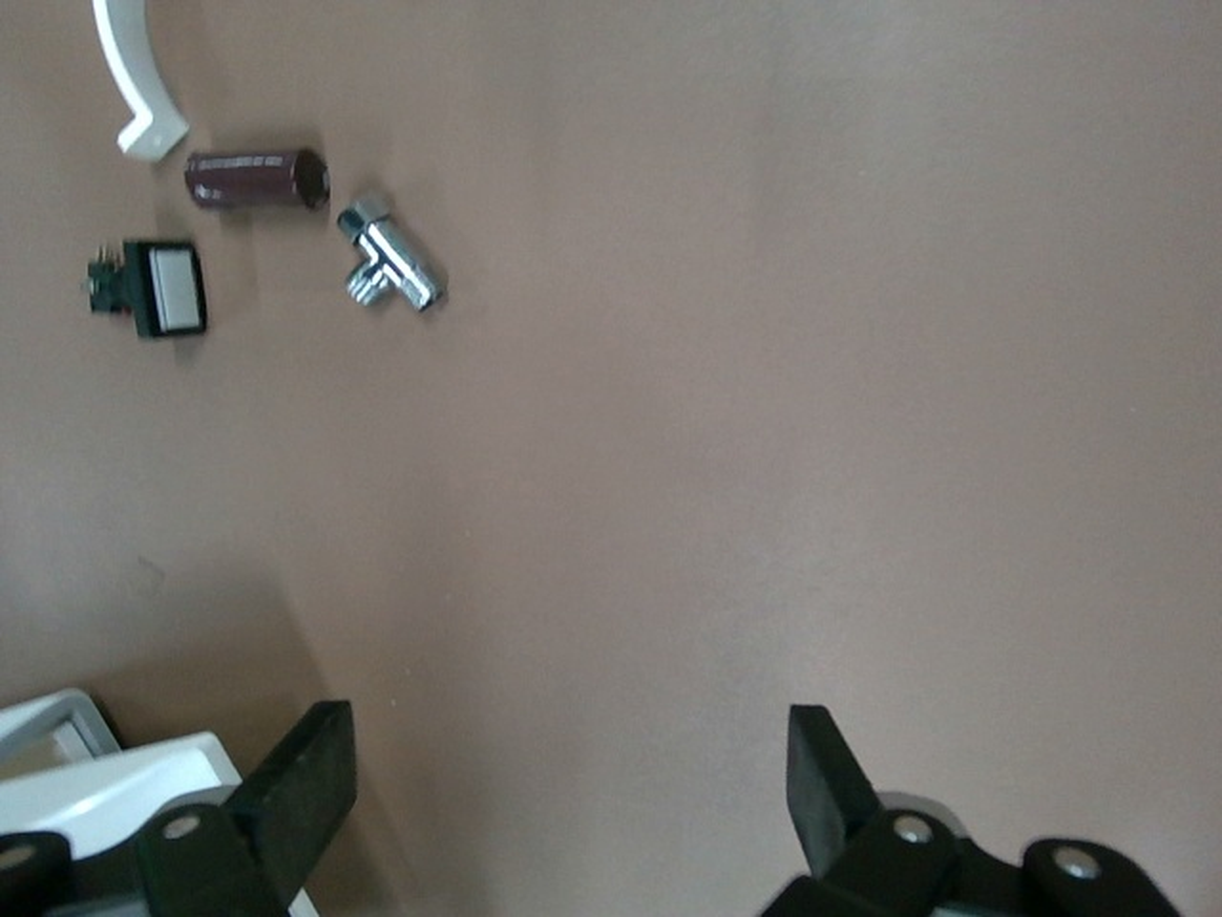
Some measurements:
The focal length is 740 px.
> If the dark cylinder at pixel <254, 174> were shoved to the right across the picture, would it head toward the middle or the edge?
The middle
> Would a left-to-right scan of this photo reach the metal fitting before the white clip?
No
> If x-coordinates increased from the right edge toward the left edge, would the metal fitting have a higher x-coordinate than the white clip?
No
